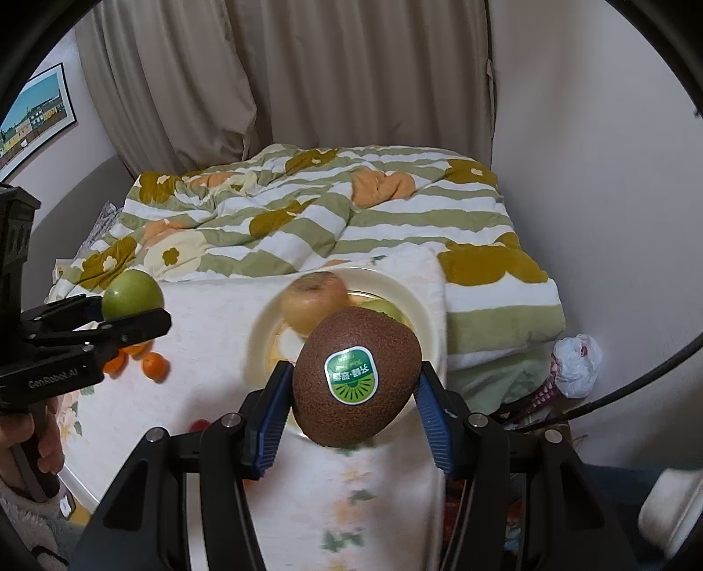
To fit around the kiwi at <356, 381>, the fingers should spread 5 centimeters.
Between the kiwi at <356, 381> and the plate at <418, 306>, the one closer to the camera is the kiwi.
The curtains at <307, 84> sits 98 centimeters from the camera.
